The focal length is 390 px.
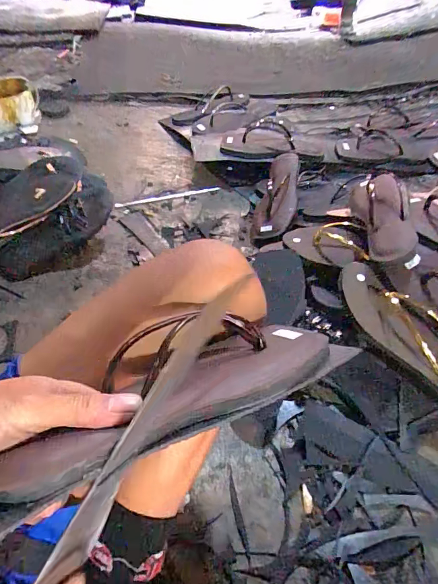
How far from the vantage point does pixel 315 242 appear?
0.628 meters

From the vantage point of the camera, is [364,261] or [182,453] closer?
[182,453]

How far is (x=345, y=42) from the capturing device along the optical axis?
161.4 centimetres

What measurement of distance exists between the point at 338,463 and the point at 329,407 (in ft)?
0.230

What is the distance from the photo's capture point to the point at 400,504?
18.27 inches

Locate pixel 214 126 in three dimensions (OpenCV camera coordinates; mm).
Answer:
(-11, -443, 1035)

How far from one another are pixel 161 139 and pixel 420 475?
0.900m

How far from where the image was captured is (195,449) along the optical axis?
0.352 m

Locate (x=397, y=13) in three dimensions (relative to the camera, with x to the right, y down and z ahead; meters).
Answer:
(0.781, -1.219, 1.680)

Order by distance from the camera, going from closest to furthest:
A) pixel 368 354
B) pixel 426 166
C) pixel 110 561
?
pixel 110 561, pixel 368 354, pixel 426 166

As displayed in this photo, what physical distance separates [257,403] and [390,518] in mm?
334

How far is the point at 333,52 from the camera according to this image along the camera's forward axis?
1.653m

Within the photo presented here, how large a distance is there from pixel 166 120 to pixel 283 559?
1.003 metres

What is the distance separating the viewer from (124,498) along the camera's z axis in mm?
325

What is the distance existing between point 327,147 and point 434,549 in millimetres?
833

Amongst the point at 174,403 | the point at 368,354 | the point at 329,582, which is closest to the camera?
the point at 174,403

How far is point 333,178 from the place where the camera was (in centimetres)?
96.0

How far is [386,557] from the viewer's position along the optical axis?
0.428m

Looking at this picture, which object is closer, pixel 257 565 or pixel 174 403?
pixel 174 403

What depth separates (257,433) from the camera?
20.44 inches

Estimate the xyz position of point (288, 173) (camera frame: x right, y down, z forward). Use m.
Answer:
(0.152, -0.259, 0.841)

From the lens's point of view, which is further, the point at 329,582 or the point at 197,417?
the point at 329,582

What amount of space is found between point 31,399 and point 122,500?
0.158 metres
